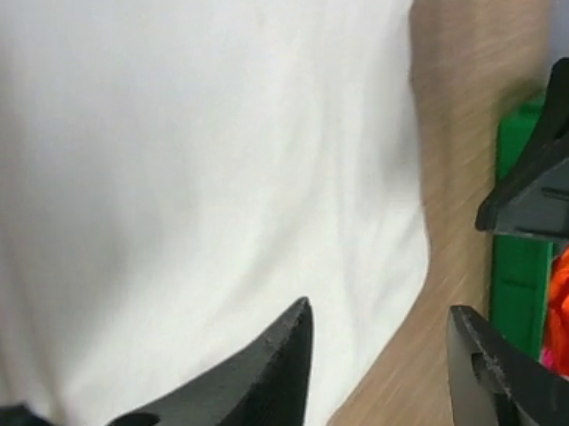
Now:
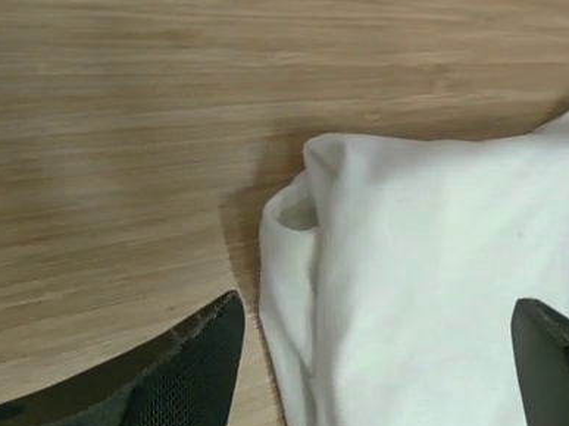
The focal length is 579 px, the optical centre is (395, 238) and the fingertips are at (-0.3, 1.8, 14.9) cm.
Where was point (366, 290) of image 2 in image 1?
[37, 64]
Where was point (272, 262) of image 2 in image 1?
out of view
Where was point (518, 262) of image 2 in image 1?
[264, 63]
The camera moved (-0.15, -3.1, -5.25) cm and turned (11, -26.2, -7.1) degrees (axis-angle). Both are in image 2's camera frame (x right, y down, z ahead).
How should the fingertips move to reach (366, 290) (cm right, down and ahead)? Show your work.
In image 1: (37, 64)
Lens distortion: small
Without the rotation = (37, 64) rotated by (-11, 26.2, 7.1) degrees = (359, 176)
Disparity in y = 176 - 290 = -114 px
Pixels from centre = 176 - 238 = -62 px
Depth = (focal length * move down - pixels from centre * move ahead) / disparity = (579 * (-3.1) - (-62) * (-5.25)) / (-114) = (-1794.9 - 325.5) / (-114) = -2120.4 / (-114) = 18.6 cm
Right of the camera = (x - centre x) * depth / focal length = (366 - 395) * 18.6 / 579 = -0.9 cm
Down from the camera = (y - centre y) * depth / focal length = (290 - 238) * 18.6 / 579 = 1.7 cm
From the fingertips = (right, down, depth) - fingertips = (-0.9, 1.7, 18.6) - (-0.3, 1.8, 14.9) = (-0.6, -0.1, 3.7) cm
Would the fingertips close on that exact spot? no
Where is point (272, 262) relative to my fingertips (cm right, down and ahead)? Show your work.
In image 1: out of view, so can't triangulate
Depth by eye ≈ 18.6 cm
Right of the camera = (x - centre x) * depth / focal length = (272 - 395) * 18.6 / 579 = -4.0 cm
Down from the camera = (y - centre y) * depth / focal length = (262 - 238) * 18.6 / 579 = 0.8 cm
From the fingertips = (right, down, depth) - fingertips = (-4.0, 0.8, 18.6) - (-0.3, 1.8, 14.9) = (-3.7, -1.0, 3.7) cm
Would the fingertips close on that exact spot? no
